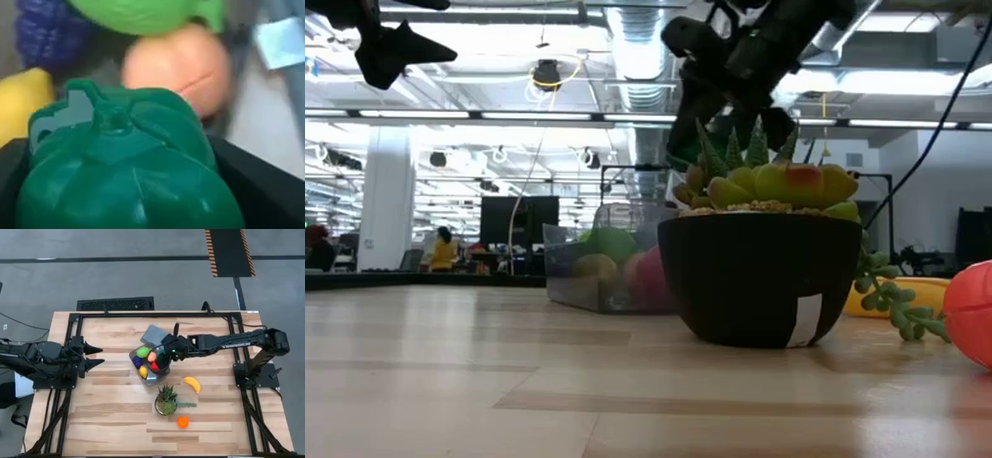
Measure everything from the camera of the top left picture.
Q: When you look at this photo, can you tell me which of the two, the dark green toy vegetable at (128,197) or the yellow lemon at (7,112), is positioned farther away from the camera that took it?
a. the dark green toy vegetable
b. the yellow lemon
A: b.
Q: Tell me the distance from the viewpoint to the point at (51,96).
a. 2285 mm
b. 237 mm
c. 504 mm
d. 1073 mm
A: b.
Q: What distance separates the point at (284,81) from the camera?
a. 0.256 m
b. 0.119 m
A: a.
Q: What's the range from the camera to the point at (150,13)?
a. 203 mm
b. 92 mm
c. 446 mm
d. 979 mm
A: a.
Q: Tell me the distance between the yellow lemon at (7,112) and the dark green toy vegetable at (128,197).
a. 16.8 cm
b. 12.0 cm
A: a.
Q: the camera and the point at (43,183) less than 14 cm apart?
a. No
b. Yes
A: b.
